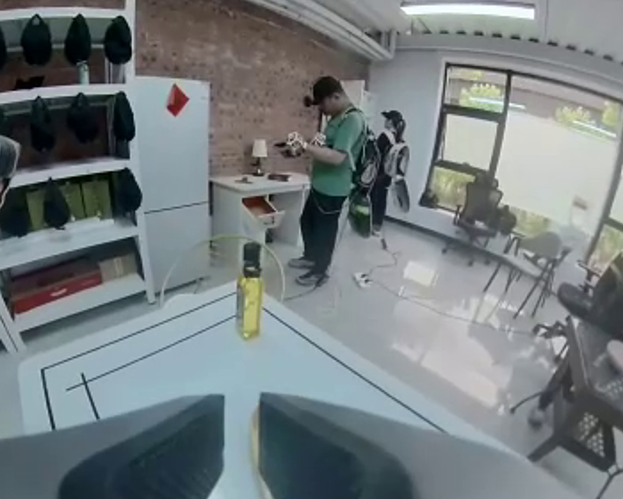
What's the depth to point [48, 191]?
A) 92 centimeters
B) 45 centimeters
A) 92 centimeters
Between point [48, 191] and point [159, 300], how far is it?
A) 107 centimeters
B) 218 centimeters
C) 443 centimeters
A) 107 centimeters
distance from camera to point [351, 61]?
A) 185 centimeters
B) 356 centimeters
B) 356 centimeters
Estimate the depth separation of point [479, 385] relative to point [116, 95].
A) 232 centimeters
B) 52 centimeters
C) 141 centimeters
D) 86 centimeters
B) 52 centimeters
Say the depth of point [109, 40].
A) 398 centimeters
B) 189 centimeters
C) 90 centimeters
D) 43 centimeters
C) 90 centimeters
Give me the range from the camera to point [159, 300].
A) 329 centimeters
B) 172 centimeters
B) 172 centimeters
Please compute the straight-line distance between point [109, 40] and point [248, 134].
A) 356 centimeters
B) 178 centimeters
B) 178 centimeters
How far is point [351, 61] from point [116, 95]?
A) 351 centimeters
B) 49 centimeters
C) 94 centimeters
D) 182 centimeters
A) 351 centimeters
